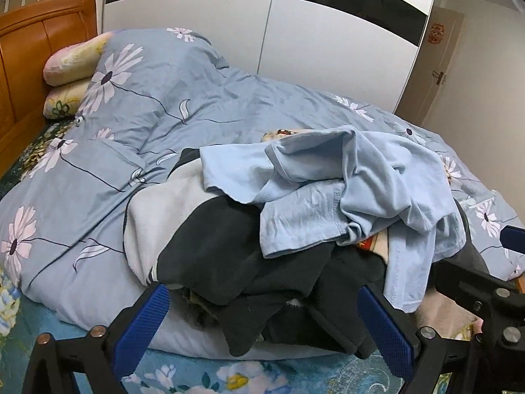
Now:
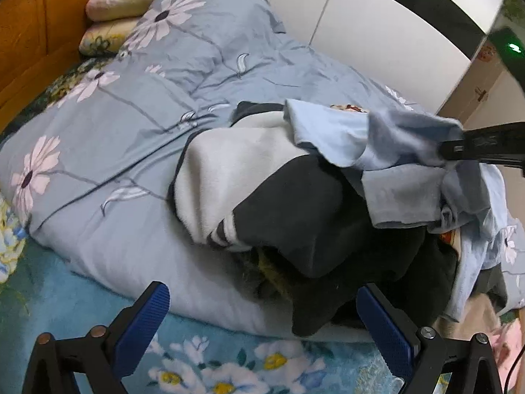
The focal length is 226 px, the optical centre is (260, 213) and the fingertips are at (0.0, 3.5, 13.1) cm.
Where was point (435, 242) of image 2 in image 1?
[354, 251]
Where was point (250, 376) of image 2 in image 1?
out of view
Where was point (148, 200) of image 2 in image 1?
[109, 254]
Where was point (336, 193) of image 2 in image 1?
[242, 225]
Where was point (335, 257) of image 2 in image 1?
[237, 285]
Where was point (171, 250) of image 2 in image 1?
[129, 294]
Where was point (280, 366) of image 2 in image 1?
[243, 386]
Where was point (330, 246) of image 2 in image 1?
[233, 276]
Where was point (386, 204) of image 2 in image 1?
[274, 235]
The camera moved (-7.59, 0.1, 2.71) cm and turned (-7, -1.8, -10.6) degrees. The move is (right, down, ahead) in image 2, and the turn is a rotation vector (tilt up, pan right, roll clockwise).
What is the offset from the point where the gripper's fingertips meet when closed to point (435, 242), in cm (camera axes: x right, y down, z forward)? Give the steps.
Match in image 1: (354, 251)
Lens distortion: too large to triangulate
Depth ≈ 15.6 cm
Right of the camera ≈ 15.6 cm
Down from the camera ≈ 2.6 cm
From the fingertips = (right, down, depth) − fingertips = (15.6, 2.6, 15.6) − (0.0, 3.5, 13.1) = (15.6, -0.9, 2.5) cm
Between the fingers? no
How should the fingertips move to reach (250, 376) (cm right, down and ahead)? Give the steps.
Match in image 1: out of view, so can't triangulate
Depth ≈ 21.5 cm
Right of the camera ≈ -1.2 cm
Down from the camera ≈ 19.0 cm
From the fingertips = (right, down, depth) − fingertips = (-1.2, 19.0, 21.5) − (0.0, 3.5, 13.1) = (-1.2, 15.5, 8.4) cm
Between the fingers? no
